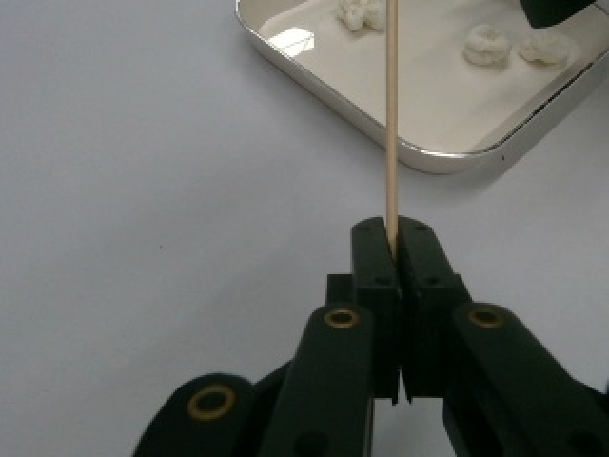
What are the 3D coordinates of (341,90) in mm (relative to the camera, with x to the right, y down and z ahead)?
(18, -65, 193)

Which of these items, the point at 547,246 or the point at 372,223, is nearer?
the point at 372,223

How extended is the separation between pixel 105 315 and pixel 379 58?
0.166 meters

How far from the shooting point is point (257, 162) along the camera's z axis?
0.570 ft

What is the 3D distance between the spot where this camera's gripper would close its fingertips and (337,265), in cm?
3.7

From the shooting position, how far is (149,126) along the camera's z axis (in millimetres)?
186

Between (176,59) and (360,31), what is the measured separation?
0.312ft

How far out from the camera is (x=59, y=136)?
0.185 meters

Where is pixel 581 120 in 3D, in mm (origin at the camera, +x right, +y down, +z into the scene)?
(130, -51, 181)

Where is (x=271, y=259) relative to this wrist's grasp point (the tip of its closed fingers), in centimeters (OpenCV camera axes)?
(-3.2, 0.4, 3.8)

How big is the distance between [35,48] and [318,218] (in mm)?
173

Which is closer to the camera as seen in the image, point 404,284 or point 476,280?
point 404,284

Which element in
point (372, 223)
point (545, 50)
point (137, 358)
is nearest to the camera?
point (372, 223)

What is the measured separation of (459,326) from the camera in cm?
6.5

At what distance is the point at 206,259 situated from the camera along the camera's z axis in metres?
0.151

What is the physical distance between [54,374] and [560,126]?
21.9 cm

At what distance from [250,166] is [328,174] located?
0.106ft

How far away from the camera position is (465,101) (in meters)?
0.186

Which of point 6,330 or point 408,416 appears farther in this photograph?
point 6,330

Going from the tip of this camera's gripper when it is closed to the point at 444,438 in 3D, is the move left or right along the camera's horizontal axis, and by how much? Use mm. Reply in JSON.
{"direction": "right", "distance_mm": 20}

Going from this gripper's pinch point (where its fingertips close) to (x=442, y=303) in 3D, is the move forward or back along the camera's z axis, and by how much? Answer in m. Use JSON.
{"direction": "back", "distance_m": 0.039}

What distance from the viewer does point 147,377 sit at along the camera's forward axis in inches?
5.12

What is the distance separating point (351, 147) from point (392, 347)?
0.377 ft

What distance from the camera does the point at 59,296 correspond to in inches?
5.75

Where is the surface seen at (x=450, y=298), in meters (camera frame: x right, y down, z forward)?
(0.027, 0.013, 0.073)

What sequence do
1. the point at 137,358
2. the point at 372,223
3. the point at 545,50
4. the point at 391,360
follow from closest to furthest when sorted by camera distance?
the point at 391,360 → the point at 372,223 → the point at 137,358 → the point at 545,50

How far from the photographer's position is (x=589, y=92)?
19.1 centimetres
